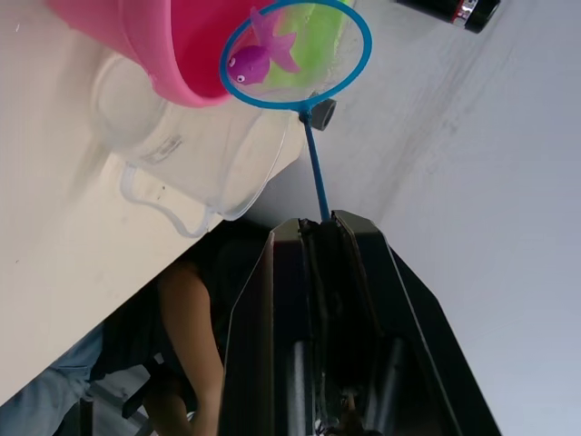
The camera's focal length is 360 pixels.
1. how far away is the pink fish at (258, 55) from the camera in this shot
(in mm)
Roughly 179 mm
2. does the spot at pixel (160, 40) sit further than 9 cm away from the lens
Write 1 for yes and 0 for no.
1
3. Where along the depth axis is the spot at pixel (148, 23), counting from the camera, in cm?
Roughly 13.7 cm
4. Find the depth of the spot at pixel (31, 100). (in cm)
Roughly 20.1 cm
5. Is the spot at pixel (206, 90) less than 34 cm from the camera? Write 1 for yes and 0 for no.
1
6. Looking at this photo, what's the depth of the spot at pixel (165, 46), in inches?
Roughly 5.7 in
